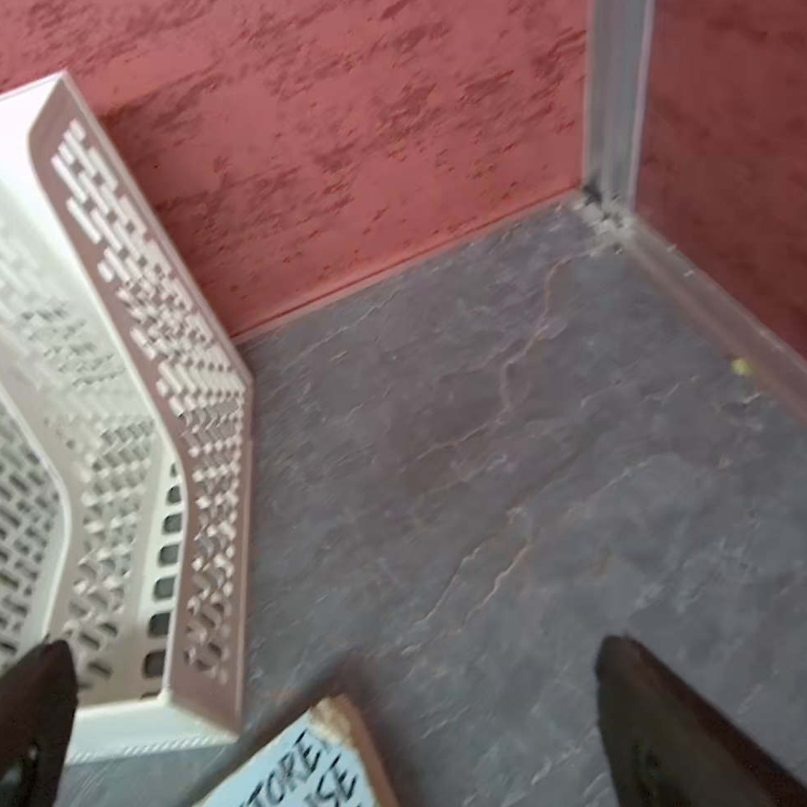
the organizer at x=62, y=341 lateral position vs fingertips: left 8.4 inches
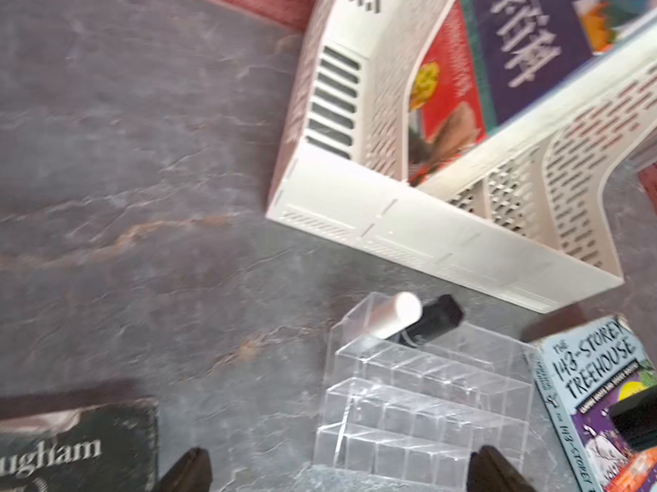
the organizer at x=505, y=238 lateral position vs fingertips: right 5.3 inches
